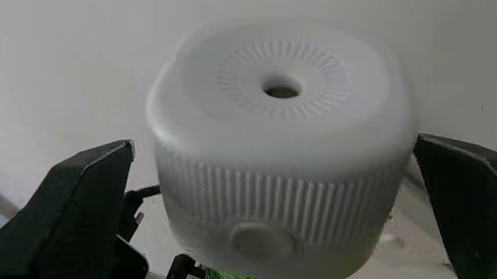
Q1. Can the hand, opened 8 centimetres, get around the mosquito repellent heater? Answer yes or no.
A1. yes

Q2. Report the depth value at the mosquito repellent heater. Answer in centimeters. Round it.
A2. 7

